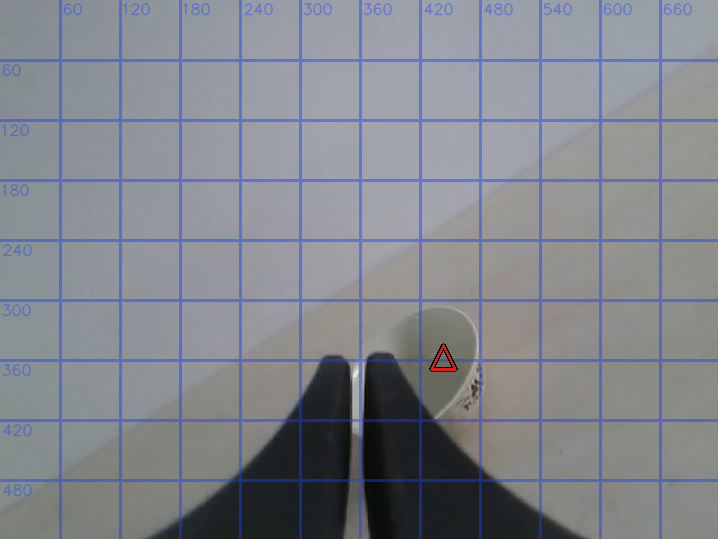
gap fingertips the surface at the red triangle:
37.3 centimeters
